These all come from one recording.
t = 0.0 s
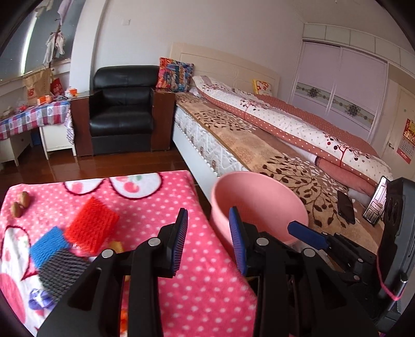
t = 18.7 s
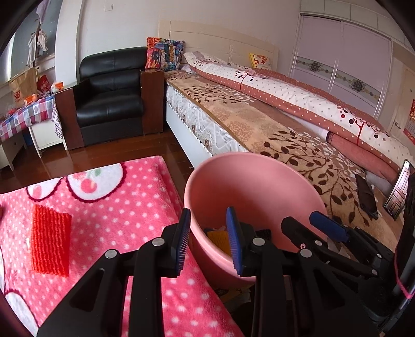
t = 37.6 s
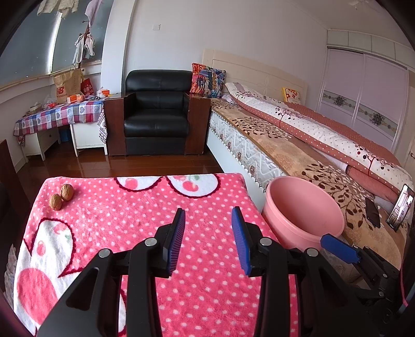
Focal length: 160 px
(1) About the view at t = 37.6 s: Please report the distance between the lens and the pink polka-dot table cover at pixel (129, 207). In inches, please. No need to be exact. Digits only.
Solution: 11
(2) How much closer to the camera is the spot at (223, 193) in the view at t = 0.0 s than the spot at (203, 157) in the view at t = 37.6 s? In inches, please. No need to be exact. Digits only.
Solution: 44
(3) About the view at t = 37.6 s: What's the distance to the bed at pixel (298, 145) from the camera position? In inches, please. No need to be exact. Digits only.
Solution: 28
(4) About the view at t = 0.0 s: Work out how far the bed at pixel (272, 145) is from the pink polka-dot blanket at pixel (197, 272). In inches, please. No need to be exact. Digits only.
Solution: 23
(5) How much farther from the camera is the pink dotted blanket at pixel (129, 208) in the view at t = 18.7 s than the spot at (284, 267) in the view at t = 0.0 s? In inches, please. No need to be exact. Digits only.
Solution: 6
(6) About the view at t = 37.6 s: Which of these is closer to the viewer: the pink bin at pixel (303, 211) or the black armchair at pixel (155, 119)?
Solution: pink bin
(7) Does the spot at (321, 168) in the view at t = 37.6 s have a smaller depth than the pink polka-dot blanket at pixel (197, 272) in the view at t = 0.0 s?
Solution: No
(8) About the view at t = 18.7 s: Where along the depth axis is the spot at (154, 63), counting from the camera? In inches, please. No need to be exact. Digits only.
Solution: 48
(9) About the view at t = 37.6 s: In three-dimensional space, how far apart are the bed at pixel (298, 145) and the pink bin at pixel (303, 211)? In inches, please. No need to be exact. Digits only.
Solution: 16
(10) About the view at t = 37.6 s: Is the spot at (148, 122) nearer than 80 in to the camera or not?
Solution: Yes
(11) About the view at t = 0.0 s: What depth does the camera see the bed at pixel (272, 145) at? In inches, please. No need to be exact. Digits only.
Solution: 25
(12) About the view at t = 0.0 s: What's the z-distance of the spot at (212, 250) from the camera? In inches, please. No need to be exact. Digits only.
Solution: 9
